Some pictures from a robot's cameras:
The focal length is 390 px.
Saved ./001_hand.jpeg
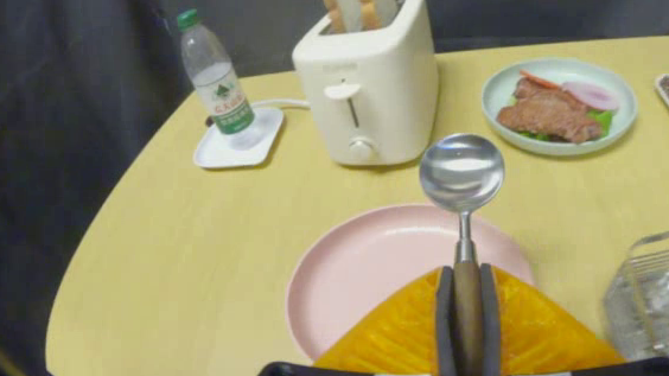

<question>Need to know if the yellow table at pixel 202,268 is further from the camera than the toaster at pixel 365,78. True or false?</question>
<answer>True.</answer>
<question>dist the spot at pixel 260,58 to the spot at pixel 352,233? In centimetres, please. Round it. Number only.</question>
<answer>64</answer>
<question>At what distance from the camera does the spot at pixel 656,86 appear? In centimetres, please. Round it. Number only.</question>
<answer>38</answer>
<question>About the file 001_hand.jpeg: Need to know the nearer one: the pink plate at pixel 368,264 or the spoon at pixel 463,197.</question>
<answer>spoon</answer>
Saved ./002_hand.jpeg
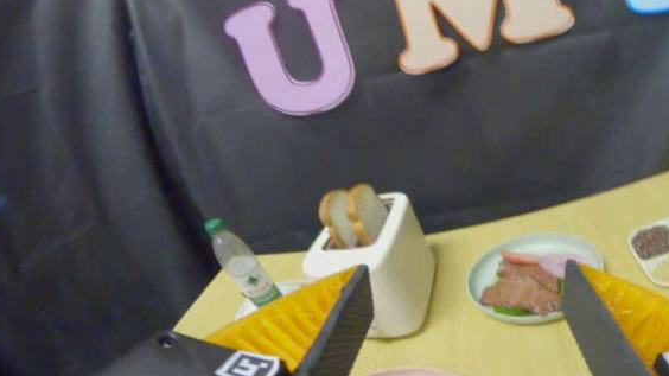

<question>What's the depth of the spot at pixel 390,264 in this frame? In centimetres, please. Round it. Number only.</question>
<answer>47</answer>
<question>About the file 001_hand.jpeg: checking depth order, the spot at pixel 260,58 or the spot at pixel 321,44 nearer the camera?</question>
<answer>spot at pixel 321,44</answer>
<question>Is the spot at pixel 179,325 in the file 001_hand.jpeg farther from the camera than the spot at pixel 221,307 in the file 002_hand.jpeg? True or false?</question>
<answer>False.</answer>
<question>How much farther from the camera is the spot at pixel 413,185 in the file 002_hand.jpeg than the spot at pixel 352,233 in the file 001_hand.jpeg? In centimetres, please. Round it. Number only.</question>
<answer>45</answer>
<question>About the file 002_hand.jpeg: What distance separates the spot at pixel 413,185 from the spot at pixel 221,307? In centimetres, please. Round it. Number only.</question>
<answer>52</answer>
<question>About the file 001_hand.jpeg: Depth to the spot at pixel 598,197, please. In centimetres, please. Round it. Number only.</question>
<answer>33</answer>
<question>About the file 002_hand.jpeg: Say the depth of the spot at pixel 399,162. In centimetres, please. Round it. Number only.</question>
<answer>82</answer>
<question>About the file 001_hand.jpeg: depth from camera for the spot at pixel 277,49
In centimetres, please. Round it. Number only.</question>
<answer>82</answer>
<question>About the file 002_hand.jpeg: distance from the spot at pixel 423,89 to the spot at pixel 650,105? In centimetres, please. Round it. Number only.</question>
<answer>47</answer>
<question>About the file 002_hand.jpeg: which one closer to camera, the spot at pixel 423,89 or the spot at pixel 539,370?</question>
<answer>spot at pixel 539,370</answer>
